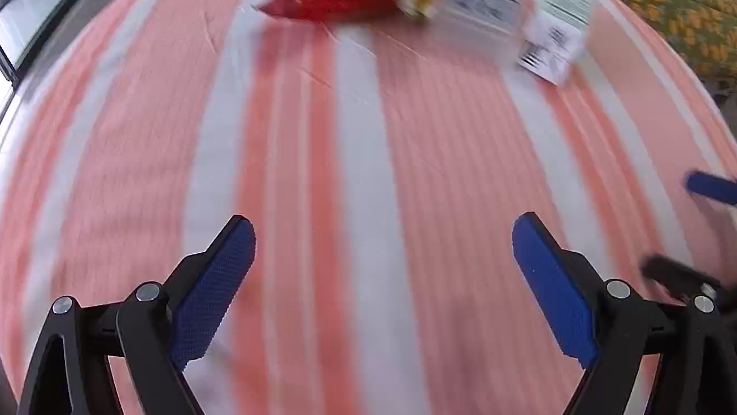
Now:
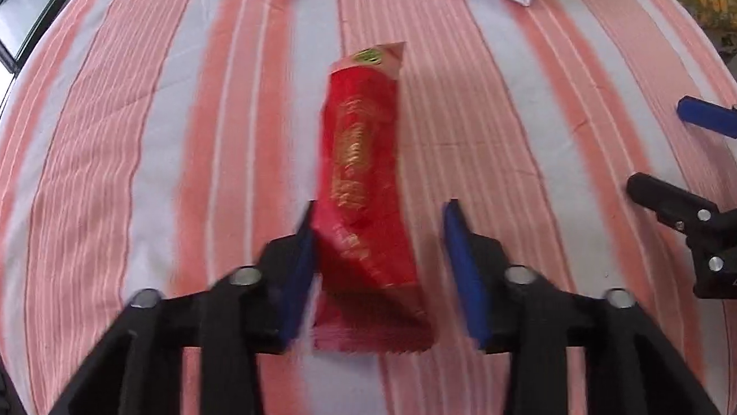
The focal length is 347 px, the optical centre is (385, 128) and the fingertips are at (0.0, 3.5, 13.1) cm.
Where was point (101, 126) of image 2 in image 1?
[131, 197]
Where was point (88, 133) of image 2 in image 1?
[117, 202]
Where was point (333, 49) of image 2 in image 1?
[379, 132]
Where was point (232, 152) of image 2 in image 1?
[285, 244]
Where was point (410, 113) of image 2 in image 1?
[456, 204]
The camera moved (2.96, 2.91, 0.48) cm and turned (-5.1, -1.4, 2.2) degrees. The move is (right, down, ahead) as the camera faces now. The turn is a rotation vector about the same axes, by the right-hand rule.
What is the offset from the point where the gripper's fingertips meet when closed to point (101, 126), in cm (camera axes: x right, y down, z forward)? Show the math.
In image 1: (131, 197)
Lens distortion: too large to triangulate
Depth by eye ≈ 14.8 cm
Right of the camera ≈ -16.2 cm
Down from the camera ≈ -0.1 cm
From the fingertips = (right, down, depth) − fingertips = (-16.2, -0.1, 14.8) − (0.0, 3.5, 13.1) = (-16.2, -3.6, 1.7) cm
If I closed now, would that point be between the fingertips? no
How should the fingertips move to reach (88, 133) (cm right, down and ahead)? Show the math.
In image 1: (117, 202)
Lens distortion: too large to triangulate
Depth by eye ≈ 14.5 cm
Right of the camera ≈ -17.1 cm
Down from the camera ≈ 0.3 cm
From the fingertips = (right, down, depth) − fingertips = (-17.1, 0.3, 14.5) − (0.0, 3.5, 13.1) = (-17.1, -3.2, 1.4) cm
If I closed now, would that point be between the fingertips? no
